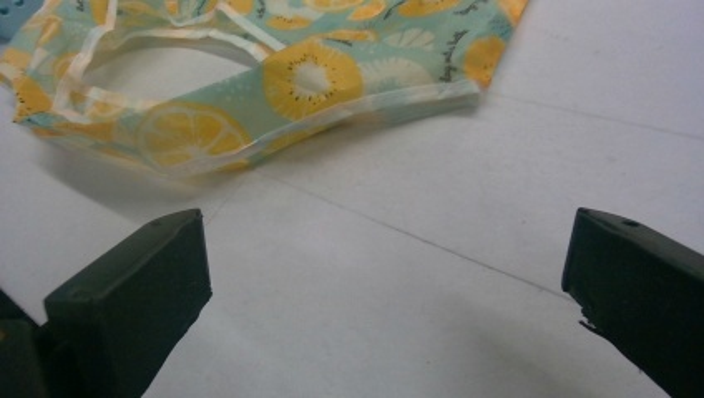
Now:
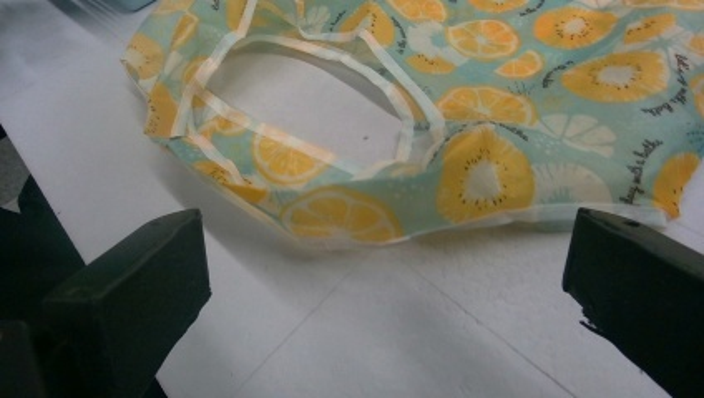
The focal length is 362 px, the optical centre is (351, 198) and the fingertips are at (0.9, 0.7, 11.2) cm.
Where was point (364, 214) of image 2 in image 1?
[207, 124]
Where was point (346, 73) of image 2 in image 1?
[218, 48]
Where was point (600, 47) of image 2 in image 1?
out of view
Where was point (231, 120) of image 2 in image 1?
[109, 102]
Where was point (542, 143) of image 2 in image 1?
[366, 46]
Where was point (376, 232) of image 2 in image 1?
[224, 141]
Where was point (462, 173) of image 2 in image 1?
[287, 73]
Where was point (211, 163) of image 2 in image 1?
[73, 123]
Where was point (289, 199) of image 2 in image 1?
[135, 123]
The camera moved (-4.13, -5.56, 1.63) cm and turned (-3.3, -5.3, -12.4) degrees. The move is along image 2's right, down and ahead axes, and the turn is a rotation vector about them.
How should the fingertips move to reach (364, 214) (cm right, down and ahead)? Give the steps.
Same point in image 1: (207, 124)
Lens distortion: small
Corrected for the turn = (207, 124) rotated by (3.3, 5.3, 12.4) degrees = (263, 79)
Shift in y = 79 - 214 = -135 px
Pixels from centre = 79 - 198 = -119 px
Depth = (focal length * move down - pixels from centre * move ahead) / shift = (362 * (-5.56) - (-119) * 1.63) / (-135) = (-2012.72 - (-193.97)) / (-135) = -1818.75 / (-135) = 13.5 cm
Right of the camera = (x - centre x) * depth / focal length = (364 - 351) * 13.5 / 362 = 0.5 cm
Down from the camera = (y - centre y) * depth / focal length = (214 - 198) * 13.5 / 362 = 0.6 cm
From the fingertips = (right, down, depth) - fingertips = (0.5, 0.6, 13.5) - (0.9, 0.7, 11.2) = (-0.4, -0.1, 2.3) cm
Between the fingers? no
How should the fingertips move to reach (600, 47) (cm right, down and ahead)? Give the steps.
Same point in image 1: out of view, so can't triangulate
Depth ≈ 21.1 cm
Right of the camera ≈ 14.7 cm
Down from the camera ≈ -8.9 cm
From the fingertips = (right, down, depth) - fingertips = (14.7, -8.9, 21.1) - (0.9, 0.7, 11.2) = (13.8, -9.6, 9.9) cm
Between the fingers? no
